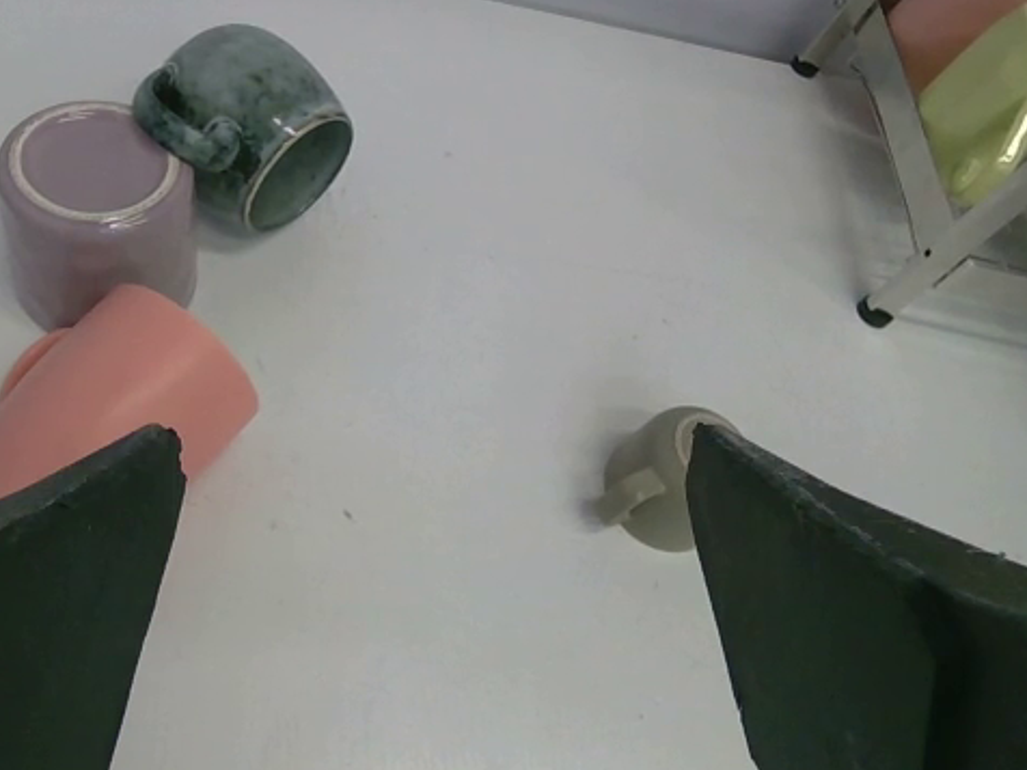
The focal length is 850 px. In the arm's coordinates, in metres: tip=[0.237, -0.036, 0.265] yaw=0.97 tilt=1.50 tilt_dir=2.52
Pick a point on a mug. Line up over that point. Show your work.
Mug: at (236, 102)
Where the gripper would land: (280, 716)
Offset right in the image ≈ -0.060 m
Offset up in the image ≈ 0.251 m
Image right, in the arm's axes = (cos(yaw), sin(yaw)) = (cos(0.97), sin(0.97)) = (0.565, 0.825)
Image up, in the arm's axes = (-sin(yaw), cos(yaw)) = (-0.825, 0.565)
Move = offset right · image right + offset up · image up = -0.060 · (0.565, 0.825) + 0.251 · (-0.825, 0.565) = (-0.241, 0.092) m
Goal = tip + move = (0.237, -0.036) + (-0.241, 0.092) = (-0.004, 0.056) m
Length of the move = √((-0.241)² + 0.092²) = 0.258 m
Lined up to begin with (within 0.02 m)? 0.258 ≥ 0.02, so no
